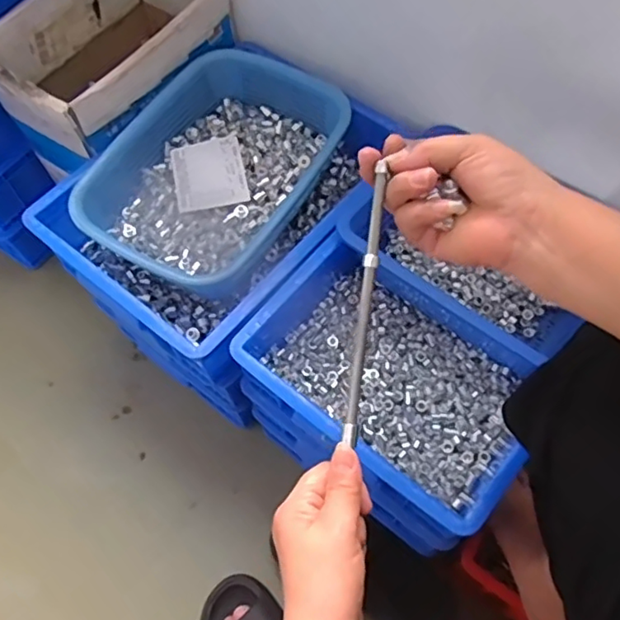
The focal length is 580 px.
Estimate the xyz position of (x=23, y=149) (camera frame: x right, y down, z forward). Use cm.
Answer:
(-44.3, -24.8, 89.2)

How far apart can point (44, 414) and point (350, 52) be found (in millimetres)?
725

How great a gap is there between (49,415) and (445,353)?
62.6 centimetres

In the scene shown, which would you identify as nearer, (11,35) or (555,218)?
(555,218)

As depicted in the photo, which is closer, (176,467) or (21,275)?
(176,467)

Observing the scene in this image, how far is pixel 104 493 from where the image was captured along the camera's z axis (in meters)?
0.84

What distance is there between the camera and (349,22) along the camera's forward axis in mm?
801

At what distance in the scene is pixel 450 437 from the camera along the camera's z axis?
2.055 feet

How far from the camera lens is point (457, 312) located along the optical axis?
1.966ft

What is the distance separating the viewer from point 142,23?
3.077ft

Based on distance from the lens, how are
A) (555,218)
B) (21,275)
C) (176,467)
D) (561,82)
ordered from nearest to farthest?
(555,218)
(561,82)
(176,467)
(21,275)

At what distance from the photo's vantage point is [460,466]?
61.2 cm

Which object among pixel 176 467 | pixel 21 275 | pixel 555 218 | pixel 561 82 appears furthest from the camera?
pixel 21 275

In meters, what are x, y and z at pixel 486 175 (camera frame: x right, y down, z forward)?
(0.110, -0.084, 0.358)

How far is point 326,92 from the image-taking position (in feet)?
2.50

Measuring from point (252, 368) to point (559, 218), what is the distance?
0.35 metres

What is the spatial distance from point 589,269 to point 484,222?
0.224ft

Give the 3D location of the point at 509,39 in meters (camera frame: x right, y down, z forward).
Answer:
(0.224, -0.304, 0.649)

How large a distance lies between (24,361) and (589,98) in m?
0.90

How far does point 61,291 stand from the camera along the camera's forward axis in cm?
101.3

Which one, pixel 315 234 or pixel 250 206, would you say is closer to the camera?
pixel 315 234

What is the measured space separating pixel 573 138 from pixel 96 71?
0.73 metres

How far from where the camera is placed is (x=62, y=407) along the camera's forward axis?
0.92 metres
